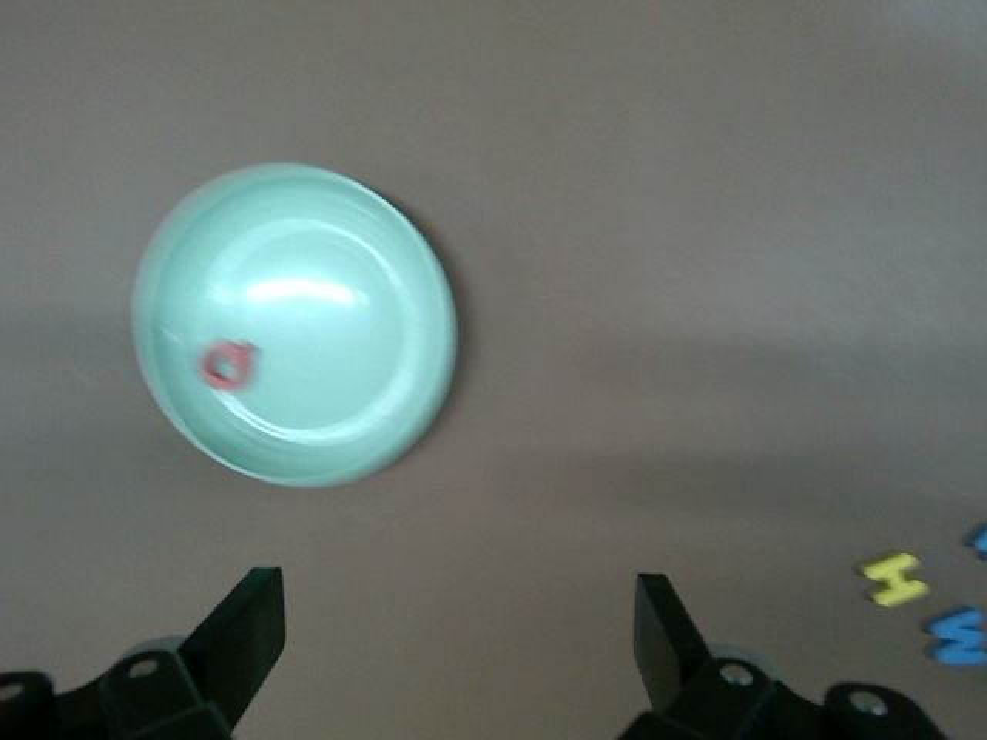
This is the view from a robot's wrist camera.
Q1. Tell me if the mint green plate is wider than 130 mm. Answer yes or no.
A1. Yes

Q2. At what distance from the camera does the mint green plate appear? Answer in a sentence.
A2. The distance from the camera to the mint green plate is 396 mm.

